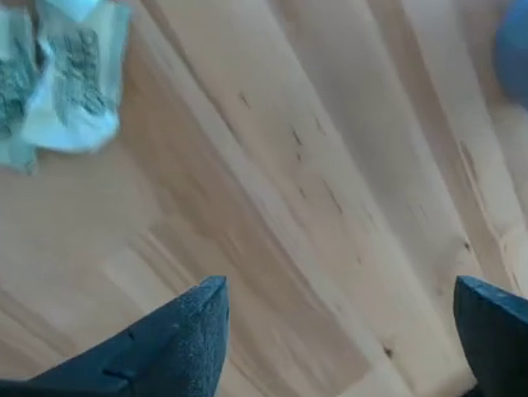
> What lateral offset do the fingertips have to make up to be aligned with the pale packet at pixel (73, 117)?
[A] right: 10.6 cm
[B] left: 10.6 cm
B
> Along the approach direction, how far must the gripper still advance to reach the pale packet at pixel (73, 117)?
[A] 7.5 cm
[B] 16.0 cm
A
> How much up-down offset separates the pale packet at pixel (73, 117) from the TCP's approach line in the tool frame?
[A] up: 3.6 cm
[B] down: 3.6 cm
A
